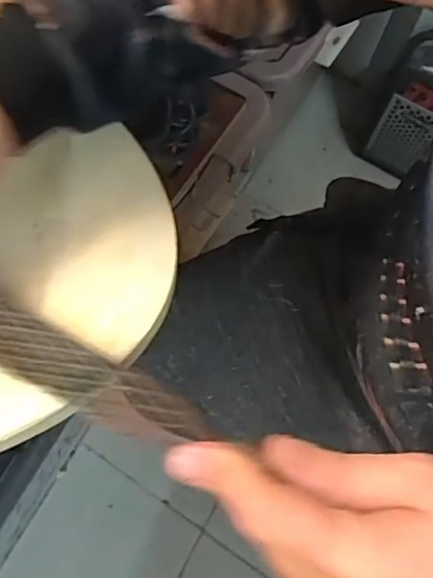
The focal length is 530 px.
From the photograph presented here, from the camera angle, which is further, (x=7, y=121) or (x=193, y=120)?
(x=193, y=120)

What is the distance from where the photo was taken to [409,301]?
0.368 metres

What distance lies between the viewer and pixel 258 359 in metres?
0.502

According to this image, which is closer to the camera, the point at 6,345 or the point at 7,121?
the point at 7,121

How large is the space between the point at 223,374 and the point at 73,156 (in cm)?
27.9

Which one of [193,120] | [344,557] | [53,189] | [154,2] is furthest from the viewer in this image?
[193,120]

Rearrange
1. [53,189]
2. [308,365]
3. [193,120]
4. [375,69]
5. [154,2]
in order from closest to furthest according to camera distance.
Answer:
[154,2]
[53,189]
[308,365]
[193,120]
[375,69]

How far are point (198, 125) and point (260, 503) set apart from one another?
0.574m

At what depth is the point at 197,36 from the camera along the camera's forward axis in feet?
0.902

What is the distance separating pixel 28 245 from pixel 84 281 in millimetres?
35

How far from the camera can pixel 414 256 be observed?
1.191ft

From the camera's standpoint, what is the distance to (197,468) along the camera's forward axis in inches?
9.75

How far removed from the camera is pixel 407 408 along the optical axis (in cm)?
39.0

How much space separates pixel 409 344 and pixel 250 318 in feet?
0.522

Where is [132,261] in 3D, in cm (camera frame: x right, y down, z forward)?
(-4.7, -1.7, 29.9)

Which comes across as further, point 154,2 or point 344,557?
point 154,2

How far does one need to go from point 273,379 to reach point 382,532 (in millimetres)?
278

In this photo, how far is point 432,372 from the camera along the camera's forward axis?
1.161ft

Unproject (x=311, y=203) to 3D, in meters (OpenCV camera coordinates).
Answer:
(0.212, -0.197, 1.188)

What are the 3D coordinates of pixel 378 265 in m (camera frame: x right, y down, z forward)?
(0.125, -0.021, 0.421)

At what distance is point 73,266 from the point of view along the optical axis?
28.8 centimetres

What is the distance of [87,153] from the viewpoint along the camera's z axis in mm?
301

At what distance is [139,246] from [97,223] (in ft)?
0.089
